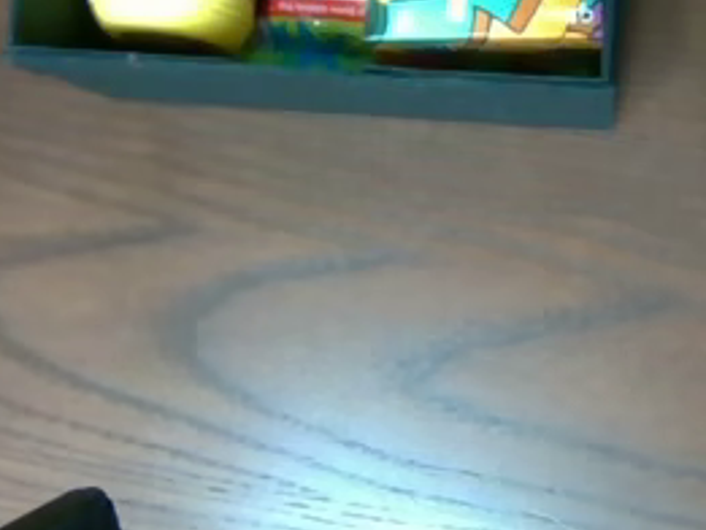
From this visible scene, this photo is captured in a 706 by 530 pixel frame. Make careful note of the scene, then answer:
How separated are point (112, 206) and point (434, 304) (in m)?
0.139

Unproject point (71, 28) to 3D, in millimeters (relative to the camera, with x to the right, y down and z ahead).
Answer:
(-100, -87, 344)

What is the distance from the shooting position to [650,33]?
0.326 metres

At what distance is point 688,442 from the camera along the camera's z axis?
0.320 m

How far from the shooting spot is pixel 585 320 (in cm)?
33.1

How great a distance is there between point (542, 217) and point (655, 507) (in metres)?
0.120

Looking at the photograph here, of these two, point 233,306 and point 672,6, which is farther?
point 233,306

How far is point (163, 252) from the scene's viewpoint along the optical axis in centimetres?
37.8

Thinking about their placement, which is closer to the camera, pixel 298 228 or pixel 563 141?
pixel 563 141

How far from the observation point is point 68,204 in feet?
1.277

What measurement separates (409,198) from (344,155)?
32 mm

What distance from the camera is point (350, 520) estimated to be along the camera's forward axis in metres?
0.355

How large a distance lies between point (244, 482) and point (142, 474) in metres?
0.043

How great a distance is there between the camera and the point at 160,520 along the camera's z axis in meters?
0.376

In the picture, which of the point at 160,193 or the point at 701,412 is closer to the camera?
the point at 701,412

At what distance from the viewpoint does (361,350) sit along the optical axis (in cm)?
35.5

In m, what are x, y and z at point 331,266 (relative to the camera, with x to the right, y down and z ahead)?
(-0.007, 0.000, 0.359)

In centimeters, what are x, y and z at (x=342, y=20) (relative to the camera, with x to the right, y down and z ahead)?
(-0.3, -8.8, 32.0)

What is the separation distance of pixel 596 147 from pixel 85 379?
0.744 ft

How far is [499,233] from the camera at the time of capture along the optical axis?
0.341 m

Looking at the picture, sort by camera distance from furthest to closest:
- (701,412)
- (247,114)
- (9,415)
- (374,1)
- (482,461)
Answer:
1. (9,415)
2. (247,114)
3. (482,461)
4. (701,412)
5. (374,1)

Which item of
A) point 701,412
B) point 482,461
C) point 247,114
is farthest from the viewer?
point 247,114

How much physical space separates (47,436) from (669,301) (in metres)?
0.257
